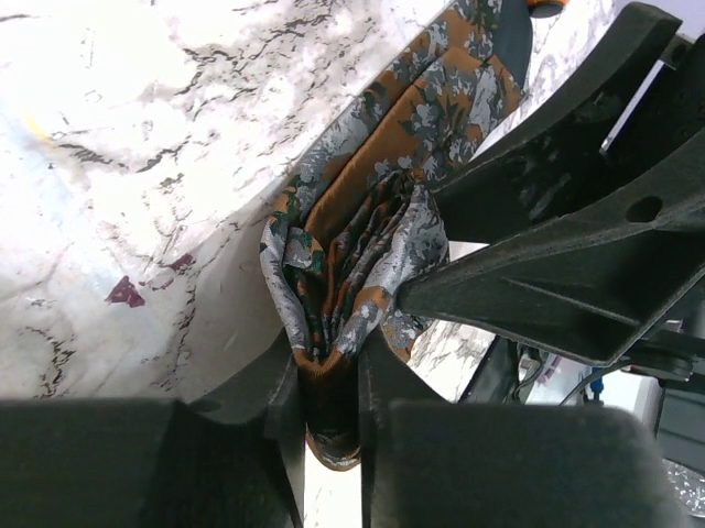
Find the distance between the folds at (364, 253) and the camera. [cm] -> 14.8
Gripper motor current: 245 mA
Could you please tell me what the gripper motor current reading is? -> The gripper motor current is 245 mA.
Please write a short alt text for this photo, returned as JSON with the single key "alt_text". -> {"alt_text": "Black gripper jaws pinching a bunched, patterned cloth above a white marbled surface."}
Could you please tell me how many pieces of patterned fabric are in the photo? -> Just one
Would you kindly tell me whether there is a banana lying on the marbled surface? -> No, there is no banana to be seen on the marbled surface.
